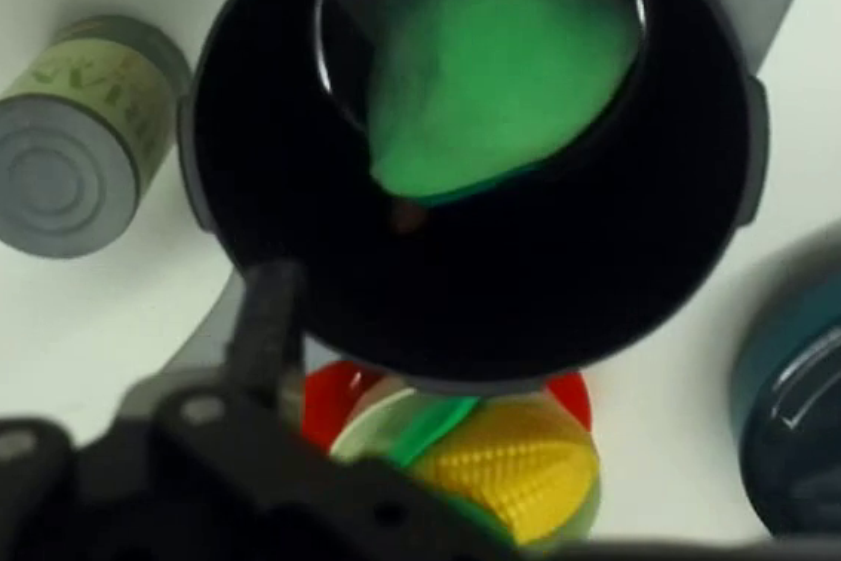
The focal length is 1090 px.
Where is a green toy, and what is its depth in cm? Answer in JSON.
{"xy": [512, 27], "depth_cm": 23.1}
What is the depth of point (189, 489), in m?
0.108
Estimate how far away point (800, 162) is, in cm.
31.0
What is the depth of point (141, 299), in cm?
34.4
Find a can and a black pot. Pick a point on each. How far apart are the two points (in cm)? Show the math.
Can: pixel (63, 149), depth ≈ 25.0 cm
Black pot: pixel (545, 272), depth ≈ 26.9 cm
Difference in the image plane ≈ 11.8 cm
Depth difference = 26.9 - 25.0 = 1.9 cm
Straight-line distance = √(difference in the image plane² + depth difference²) = √(11.8² + 1.9²) = 12.0 cm
